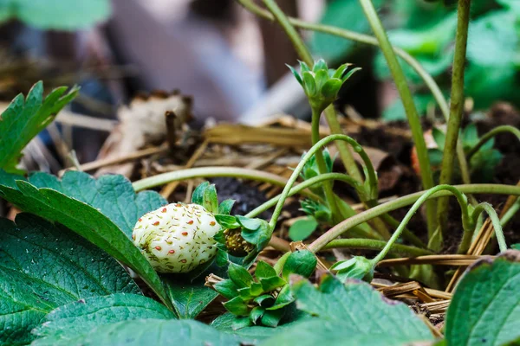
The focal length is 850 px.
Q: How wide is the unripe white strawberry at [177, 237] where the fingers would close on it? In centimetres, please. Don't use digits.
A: two centimetres
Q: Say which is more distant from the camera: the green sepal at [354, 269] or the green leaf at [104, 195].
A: the green leaf
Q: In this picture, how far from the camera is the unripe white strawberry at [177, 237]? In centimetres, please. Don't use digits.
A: twenty-four centimetres
